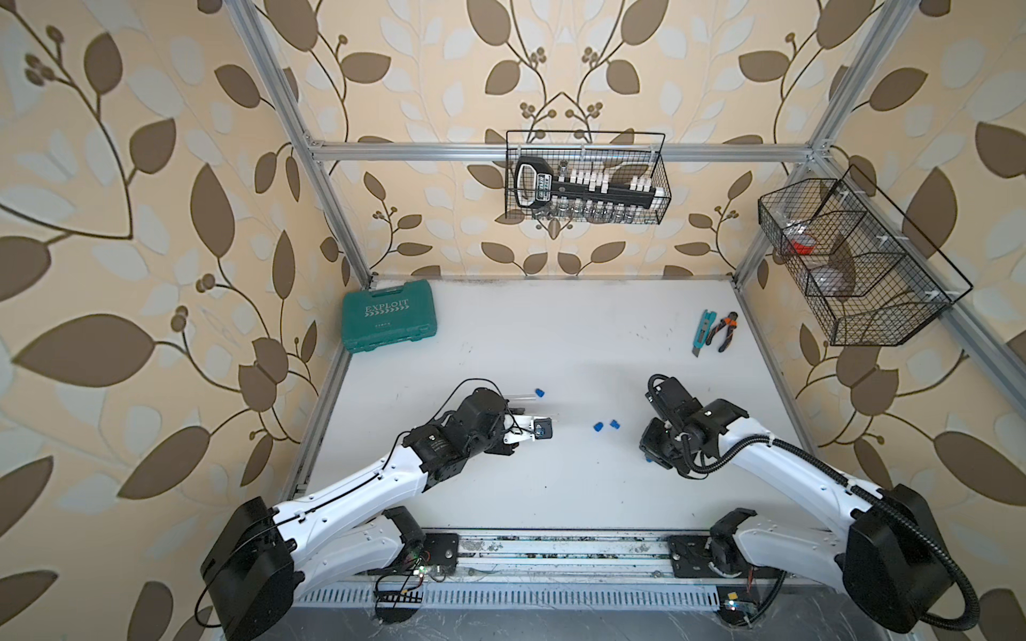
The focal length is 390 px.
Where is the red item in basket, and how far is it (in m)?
(803, 244), 0.820 m
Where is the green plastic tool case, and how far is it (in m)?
(377, 317), 1.074 m
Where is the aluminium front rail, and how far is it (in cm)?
(494, 556), 76.6 cm
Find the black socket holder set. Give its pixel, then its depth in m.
(535, 185), 0.863 m
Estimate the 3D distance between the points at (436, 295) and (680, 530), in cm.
88.0
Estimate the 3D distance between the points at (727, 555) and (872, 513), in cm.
28.7
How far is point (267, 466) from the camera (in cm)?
82.4
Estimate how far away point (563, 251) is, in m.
1.19
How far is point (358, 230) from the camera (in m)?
1.14
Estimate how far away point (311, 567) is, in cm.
49.1
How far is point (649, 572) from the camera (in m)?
0.74
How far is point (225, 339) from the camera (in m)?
0.71
